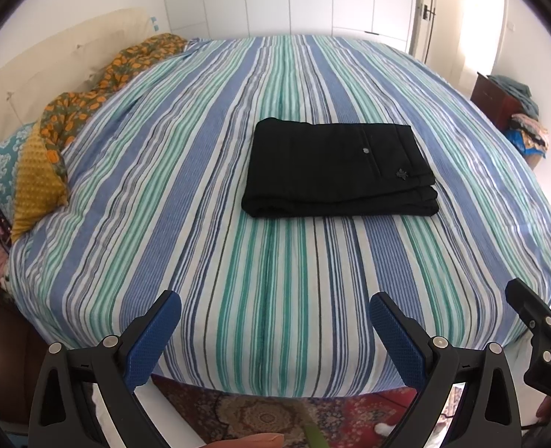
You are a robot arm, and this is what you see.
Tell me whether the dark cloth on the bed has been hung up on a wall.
No, it's lying flat.

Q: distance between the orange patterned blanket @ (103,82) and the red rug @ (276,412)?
53.4 in

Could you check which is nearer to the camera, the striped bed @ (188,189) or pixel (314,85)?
the striped bed @ (188,189)

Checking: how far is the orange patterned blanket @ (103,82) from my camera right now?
24.3 in

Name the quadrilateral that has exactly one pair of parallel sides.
It is called a trapezoid, or a trapezium in British English.

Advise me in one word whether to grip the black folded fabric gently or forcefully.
Gently

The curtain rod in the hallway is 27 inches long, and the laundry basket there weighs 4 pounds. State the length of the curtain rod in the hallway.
The curtain rod in the hallway is 27 inches long.

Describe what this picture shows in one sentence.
A gripper with dark blue-grey fingers is held over a bed with a striped cover, on which a folded piece of black clothing lies.

